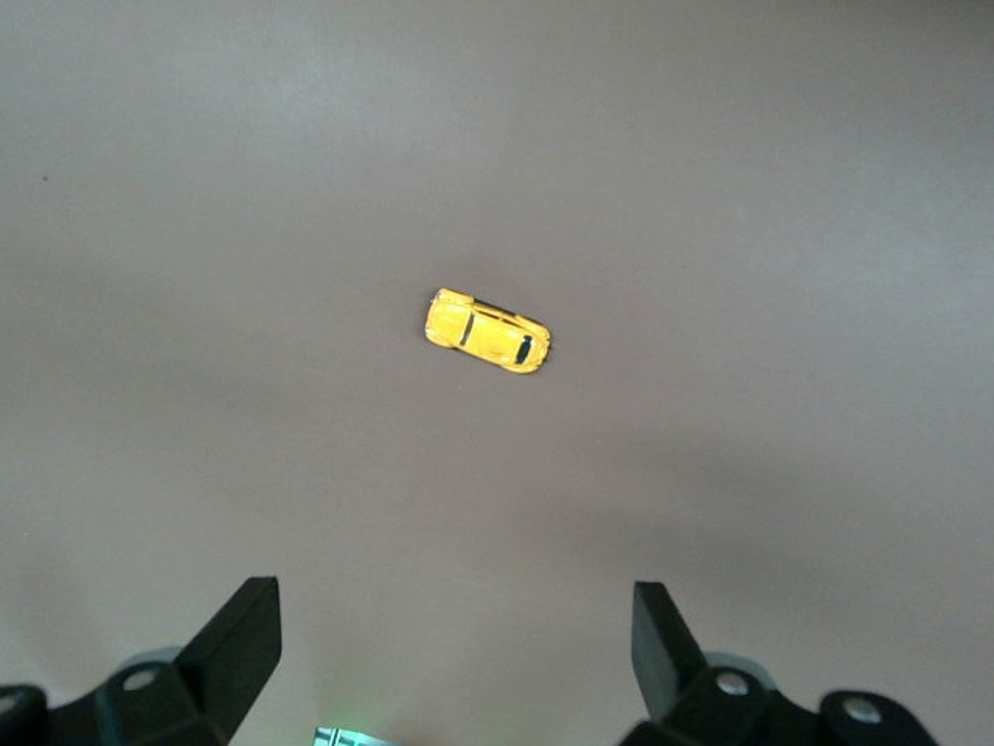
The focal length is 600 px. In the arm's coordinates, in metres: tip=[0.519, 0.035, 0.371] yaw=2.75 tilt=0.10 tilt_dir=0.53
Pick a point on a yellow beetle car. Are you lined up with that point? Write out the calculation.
Yellow beetle car: pixel (502, 338)
Where the gripper would land: (509, 364)
Gap right in the image ~ -0.005 m
Gap up in the image ~ 0.024 m
Image right, in the arm's axes = (cos(yaw), sin(yaw)) = (cos(2.75), sin(2.75)) = (-0.924, 0.382)
Image up, in the arm's axes = (-sin(yaw), cos(yaw)) = (-0.382, -0.924)
Move = gap right * image right + gap up * image up = -0.005 * (-0.924, 0.382) + 0.024 * (-0.382, -0.924) = (-0.005, -0.024) m
Target = tip + move = (0.519, 0.035) + (-0.005, -0.024) = (0.514, 0.011) m
Length of the move = sqrt((-0.005)**2 + (-0.024)**2) = 0.025 m
Lined up (within 0.02 m)? 0.025 >= 0.02, so no
